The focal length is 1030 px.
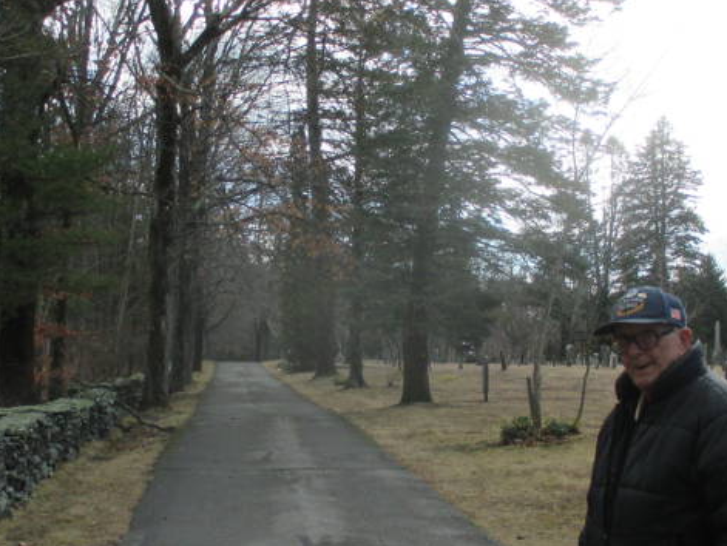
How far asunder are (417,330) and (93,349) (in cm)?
872

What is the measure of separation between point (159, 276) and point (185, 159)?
10.9 feet

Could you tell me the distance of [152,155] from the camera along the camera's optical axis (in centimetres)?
2588

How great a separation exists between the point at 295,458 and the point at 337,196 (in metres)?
11.8

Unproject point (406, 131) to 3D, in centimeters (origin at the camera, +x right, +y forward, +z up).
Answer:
(103, 2440, 331)

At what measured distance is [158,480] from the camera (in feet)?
43.1

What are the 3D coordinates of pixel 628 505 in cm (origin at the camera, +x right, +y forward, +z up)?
(75, 284, -65)

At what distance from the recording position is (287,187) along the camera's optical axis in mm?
24650

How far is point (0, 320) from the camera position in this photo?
56.6 ft

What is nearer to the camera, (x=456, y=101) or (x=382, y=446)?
(x=382, y=446)

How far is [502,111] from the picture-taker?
2454 cm

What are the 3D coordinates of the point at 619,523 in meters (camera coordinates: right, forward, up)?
(0.73, 2.87, -0.71)

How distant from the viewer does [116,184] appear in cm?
2509

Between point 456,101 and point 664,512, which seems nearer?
point 664,512

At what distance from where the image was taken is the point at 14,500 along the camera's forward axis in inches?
410

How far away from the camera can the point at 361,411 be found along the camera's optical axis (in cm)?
2522

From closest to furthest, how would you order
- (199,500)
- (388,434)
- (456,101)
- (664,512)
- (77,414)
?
(664,512)
(199,500)
(77,414)
(388,434)
(456,101)

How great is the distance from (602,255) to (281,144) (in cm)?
2492

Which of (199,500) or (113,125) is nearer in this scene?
(199,500)

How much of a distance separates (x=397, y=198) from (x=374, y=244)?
150cm

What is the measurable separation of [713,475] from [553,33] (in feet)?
75.3

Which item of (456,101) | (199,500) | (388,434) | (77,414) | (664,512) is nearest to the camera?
(664,512)

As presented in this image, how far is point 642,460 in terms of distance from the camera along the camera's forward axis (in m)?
2.84
